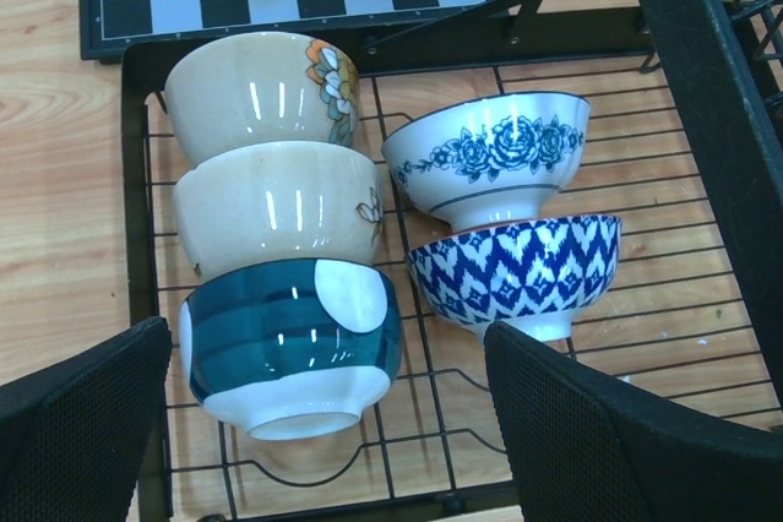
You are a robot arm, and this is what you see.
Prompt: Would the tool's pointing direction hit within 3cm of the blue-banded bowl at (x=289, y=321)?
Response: no

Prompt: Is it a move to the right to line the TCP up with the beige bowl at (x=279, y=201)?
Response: no

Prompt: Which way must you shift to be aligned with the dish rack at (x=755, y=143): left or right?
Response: right

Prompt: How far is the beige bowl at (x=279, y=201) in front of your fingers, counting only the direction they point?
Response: approximately 9.7cm

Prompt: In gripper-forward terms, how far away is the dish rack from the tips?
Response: approximately 1.3cm

